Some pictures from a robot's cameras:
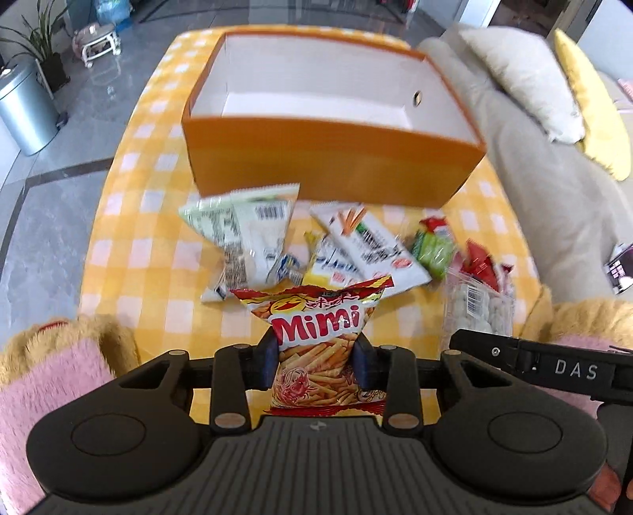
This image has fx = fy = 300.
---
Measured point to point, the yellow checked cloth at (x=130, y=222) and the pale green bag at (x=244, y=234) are 163 millimetres apart.
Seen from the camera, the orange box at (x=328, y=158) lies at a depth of 259 millimetres.
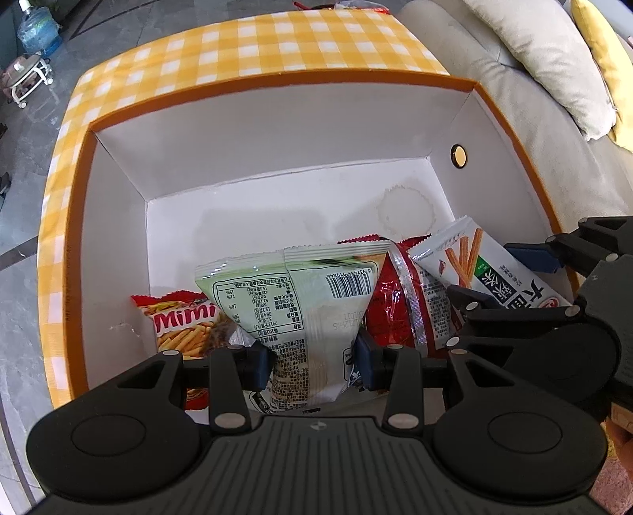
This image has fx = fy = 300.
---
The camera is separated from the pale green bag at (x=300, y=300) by 126 millimetres.
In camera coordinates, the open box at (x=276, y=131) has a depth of 202 millimetres.
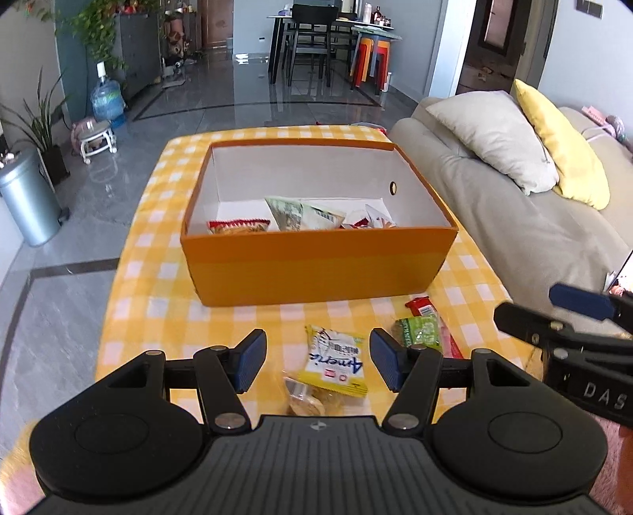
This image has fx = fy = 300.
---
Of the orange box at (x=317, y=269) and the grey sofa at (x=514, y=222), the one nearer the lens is the orange box.
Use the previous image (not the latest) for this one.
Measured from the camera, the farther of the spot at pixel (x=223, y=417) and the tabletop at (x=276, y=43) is the tabletop at (x=276, y=43).
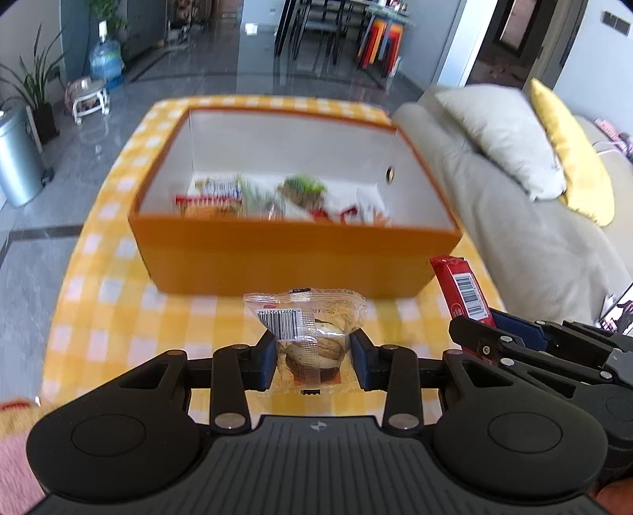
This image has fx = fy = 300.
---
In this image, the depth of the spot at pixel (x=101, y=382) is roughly 206 millimetres.
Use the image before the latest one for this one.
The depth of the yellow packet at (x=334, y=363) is 270 millimetres.
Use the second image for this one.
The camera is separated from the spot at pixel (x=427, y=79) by 175 millimetres.
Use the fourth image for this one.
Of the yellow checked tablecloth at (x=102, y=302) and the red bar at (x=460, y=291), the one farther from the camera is the yellow checked tablecloth.
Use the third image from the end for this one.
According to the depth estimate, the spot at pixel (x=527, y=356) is 83 millimetres from the camera.
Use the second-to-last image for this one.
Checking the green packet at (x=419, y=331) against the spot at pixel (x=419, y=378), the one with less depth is the spot at pixel (x=419, y=378).
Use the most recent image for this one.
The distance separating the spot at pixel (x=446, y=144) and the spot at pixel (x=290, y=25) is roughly 2917 millimetres.
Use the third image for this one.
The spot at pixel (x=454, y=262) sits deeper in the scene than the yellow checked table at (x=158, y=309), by 101 millimetres.
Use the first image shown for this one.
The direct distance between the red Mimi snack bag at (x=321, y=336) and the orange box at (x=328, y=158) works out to 183 millimetres.
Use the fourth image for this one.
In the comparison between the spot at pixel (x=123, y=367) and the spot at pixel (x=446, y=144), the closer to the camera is the spot at pixel (x=123, y=367).
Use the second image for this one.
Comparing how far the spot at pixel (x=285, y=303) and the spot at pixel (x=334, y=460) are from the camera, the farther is the spot at pixel (x=285, y=303).
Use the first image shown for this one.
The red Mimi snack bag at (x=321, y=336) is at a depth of 131 millimetres.
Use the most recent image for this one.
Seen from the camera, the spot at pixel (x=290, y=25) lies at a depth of 2422 millimetres.
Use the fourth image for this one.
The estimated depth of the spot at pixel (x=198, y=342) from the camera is 256 millimetres.
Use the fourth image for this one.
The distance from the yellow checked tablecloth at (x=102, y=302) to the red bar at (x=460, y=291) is 334 millimetres.
